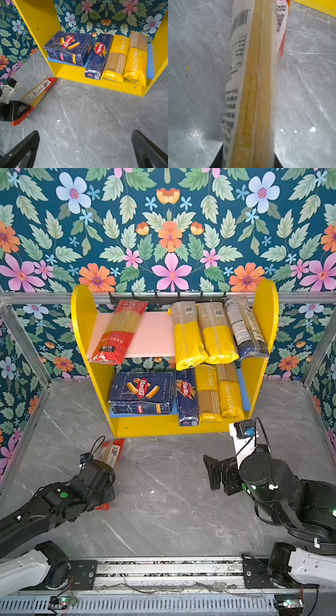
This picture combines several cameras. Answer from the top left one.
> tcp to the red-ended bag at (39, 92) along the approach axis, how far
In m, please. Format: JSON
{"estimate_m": 0.338}
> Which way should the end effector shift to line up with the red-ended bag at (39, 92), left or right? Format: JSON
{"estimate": "left"}
